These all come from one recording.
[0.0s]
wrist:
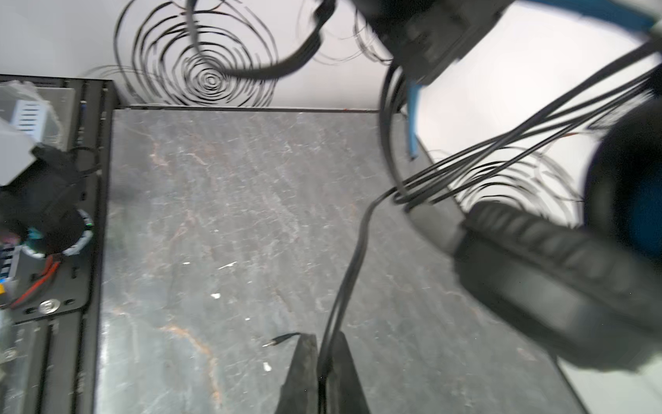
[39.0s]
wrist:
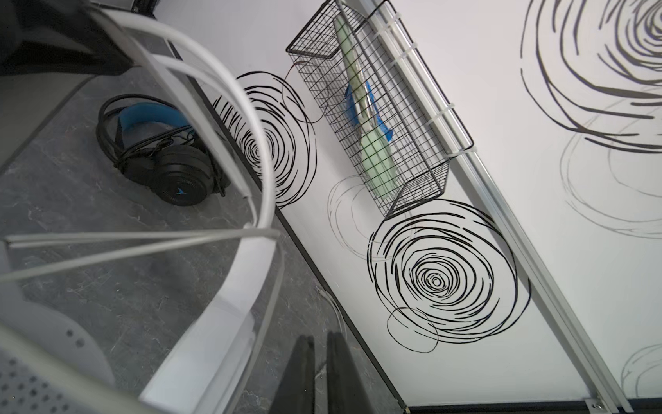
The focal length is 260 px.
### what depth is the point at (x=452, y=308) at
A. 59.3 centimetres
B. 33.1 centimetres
A

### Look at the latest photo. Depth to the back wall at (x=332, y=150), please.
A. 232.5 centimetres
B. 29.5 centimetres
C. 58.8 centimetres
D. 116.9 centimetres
C

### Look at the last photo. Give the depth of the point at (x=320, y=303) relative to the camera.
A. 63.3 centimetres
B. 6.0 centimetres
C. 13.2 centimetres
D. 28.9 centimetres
A

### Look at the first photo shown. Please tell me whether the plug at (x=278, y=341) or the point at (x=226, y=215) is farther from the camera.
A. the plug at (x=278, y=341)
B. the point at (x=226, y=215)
B

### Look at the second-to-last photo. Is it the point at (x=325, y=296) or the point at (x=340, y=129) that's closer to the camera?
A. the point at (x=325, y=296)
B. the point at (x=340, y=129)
A

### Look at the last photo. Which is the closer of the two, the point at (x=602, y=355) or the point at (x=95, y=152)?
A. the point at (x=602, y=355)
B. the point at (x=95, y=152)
B

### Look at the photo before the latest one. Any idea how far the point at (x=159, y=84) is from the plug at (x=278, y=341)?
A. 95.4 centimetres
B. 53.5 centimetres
B

